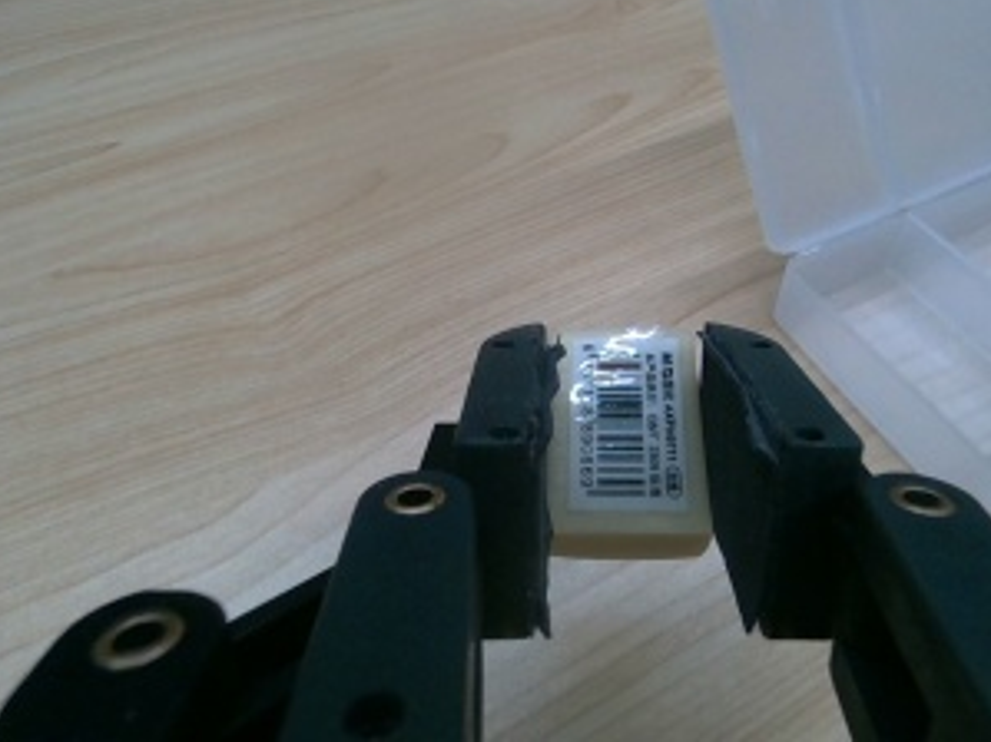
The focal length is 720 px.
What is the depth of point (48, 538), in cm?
15.4
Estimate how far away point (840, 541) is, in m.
0.075
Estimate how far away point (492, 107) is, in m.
0.255
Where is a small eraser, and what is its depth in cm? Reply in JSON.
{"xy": [628, 491], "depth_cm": 9.4}
